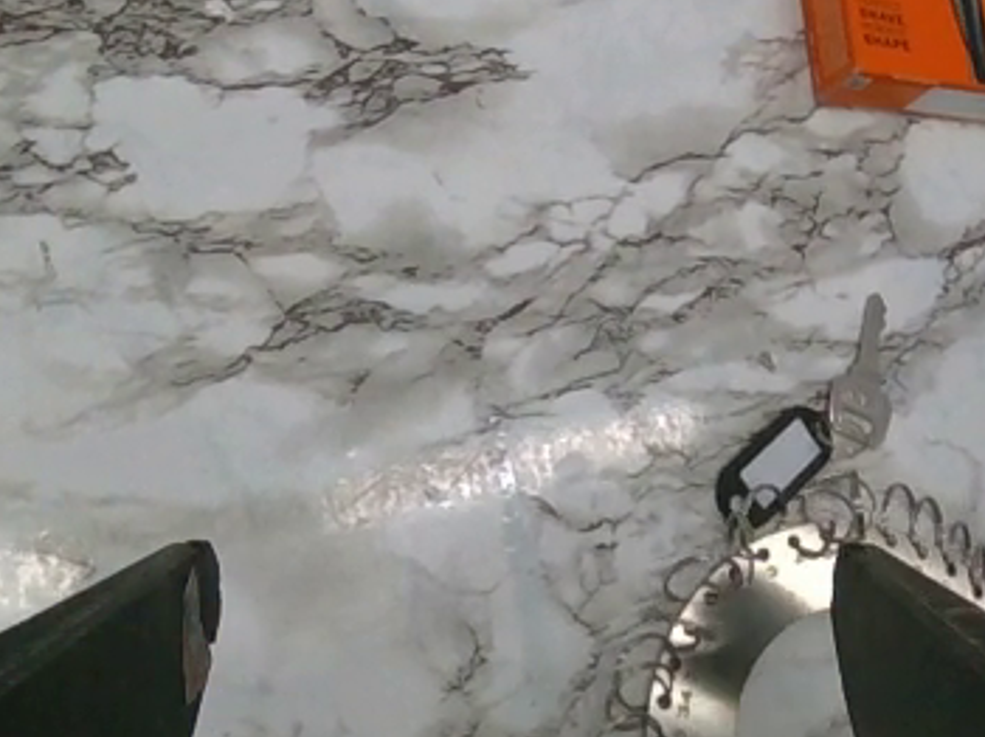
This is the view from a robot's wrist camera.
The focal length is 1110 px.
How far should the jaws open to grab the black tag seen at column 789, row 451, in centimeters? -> 2.3
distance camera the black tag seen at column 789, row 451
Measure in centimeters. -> 34.9
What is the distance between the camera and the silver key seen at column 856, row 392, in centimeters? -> 36.6
